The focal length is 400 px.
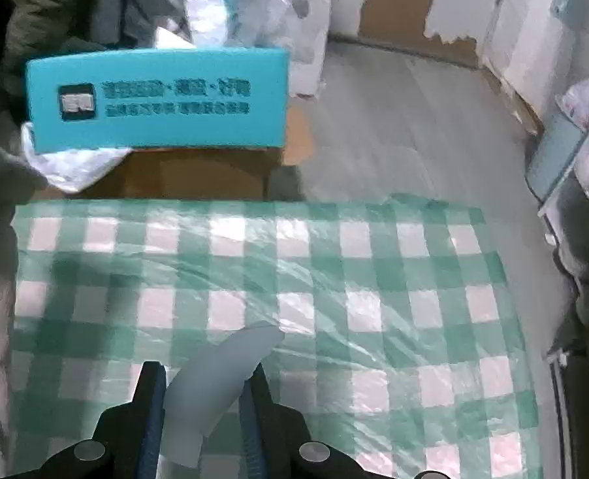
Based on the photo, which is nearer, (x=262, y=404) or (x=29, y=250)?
(x=262, y=404)

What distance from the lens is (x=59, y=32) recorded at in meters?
0.404

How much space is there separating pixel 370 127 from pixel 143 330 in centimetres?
100.3

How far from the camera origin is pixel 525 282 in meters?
0.907

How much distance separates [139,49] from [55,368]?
1.242ft

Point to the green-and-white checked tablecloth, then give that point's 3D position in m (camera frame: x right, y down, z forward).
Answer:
[350,271], at (0.051, 0.028, 0.365)

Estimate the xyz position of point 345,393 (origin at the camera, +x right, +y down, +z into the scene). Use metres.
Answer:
(0.045, 0.121, 0.307)

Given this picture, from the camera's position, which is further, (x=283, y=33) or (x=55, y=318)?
(x=283, y=33)

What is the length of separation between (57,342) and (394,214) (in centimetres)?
33.7

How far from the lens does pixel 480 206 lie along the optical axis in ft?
3.380

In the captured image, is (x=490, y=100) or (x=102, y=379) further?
(x=490, y=100)

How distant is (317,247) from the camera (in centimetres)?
37.2

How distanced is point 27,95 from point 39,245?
24.9 cm

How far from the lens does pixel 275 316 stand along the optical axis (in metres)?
0.337

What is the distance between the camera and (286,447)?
0.250 ft

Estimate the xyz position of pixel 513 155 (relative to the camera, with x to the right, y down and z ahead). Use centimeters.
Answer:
(76.6, -29.5, 122.2)

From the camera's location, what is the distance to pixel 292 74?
1.140m

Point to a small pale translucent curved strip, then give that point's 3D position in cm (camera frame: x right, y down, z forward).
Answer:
(219, 376), at (-2.0, 3.9, 10.8)

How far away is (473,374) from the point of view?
12.51 inches
